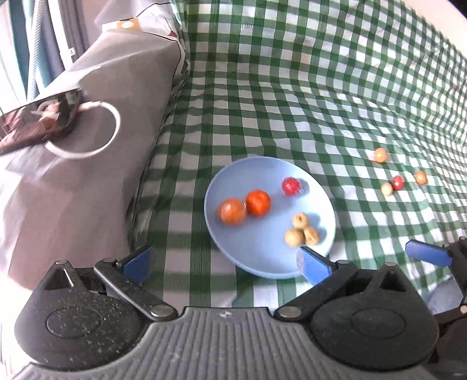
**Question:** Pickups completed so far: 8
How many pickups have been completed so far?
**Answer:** 8 pickups have been completed so far.

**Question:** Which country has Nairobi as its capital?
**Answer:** Kenya

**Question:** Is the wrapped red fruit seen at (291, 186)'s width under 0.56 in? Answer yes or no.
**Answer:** No

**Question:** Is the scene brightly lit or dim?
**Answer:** The scene is brightly lit.

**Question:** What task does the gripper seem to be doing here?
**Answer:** It seems to be moving small round items between the table and the plate.

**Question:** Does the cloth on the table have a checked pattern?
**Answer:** Yes, the cloth has a checked pattern.

